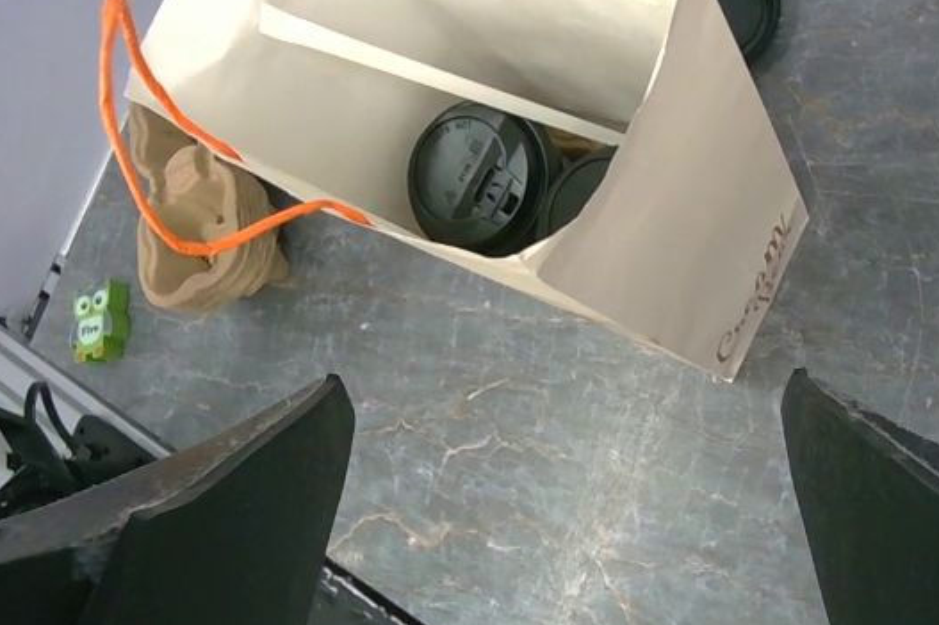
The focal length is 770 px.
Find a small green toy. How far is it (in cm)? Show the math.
Location: (102, 323)
Edge pixels: (100, 285), (100, 362)
Size in the image = 362 - 285 = 77 px
True size ≈ 6.9 cm
Distance = focal length × true size / size in the image = 770 × 6.9 / 77 = 69.0 cm
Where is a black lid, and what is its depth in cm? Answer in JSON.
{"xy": [485, 157], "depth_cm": 41.8}
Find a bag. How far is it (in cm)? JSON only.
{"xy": [342, 20], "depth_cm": 37.6}
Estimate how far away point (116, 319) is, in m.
0.681
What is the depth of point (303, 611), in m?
0.124
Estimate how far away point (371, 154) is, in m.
0.429
